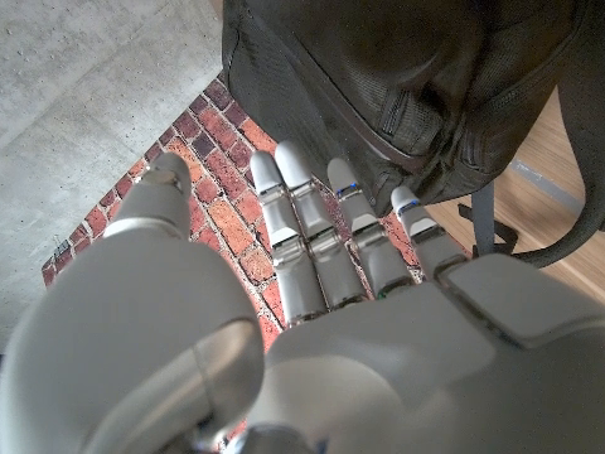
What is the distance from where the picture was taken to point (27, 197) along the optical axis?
0.945 meters

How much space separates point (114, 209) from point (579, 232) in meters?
1.092

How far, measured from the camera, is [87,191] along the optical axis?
1.047 m

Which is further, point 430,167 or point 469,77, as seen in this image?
point 430,167

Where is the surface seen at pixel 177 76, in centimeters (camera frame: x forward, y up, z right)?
(98.8, 47.1, -42.5)

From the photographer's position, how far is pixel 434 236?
0.108 meters

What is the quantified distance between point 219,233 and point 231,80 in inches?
16.20

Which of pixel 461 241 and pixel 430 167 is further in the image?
pixel 461 241

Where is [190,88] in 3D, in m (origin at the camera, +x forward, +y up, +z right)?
(1.038, 0.455, -0.398)

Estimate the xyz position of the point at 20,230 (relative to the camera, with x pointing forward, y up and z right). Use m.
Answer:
(0.995, -0.011, -0.952)

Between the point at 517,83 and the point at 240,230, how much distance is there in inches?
24.56

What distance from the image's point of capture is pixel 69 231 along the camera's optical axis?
1.098m

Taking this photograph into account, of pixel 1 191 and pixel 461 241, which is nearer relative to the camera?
pixel 461 241

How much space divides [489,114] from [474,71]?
0.095 feet

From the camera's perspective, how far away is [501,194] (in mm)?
367

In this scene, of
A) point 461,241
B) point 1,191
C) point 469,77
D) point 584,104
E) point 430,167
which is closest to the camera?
point 469,77

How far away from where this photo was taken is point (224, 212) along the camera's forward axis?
75.5cm

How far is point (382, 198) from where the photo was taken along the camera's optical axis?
13.10 inches

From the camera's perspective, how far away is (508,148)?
0.689ft

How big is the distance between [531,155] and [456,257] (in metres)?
0.281

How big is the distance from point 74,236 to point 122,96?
44.4 cm

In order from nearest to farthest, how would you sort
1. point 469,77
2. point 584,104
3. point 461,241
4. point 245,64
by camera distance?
point 469,77 → point 584,104 → point 245,64 → point 461,241

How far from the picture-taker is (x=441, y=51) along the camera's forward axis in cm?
17.3
